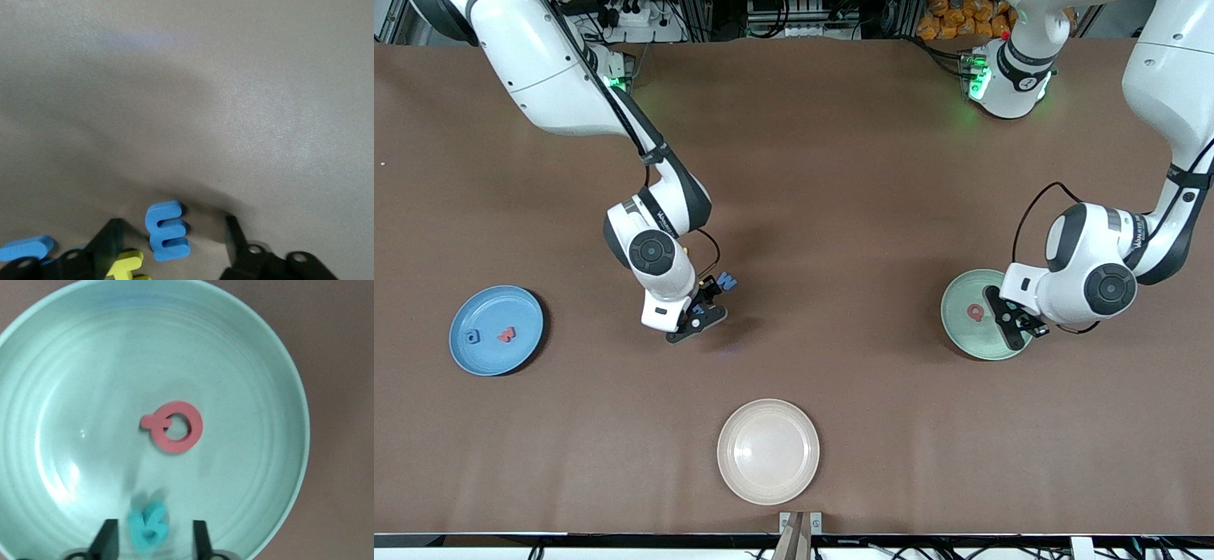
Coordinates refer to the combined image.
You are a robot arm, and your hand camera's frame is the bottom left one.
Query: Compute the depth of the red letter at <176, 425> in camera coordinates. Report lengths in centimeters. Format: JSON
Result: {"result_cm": 19.0}
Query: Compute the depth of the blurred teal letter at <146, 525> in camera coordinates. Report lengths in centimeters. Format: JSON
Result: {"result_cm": 19.4}
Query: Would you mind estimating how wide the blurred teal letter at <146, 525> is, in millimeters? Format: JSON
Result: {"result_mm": 25}
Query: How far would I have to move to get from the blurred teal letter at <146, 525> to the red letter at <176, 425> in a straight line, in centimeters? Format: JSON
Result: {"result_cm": 6.9}
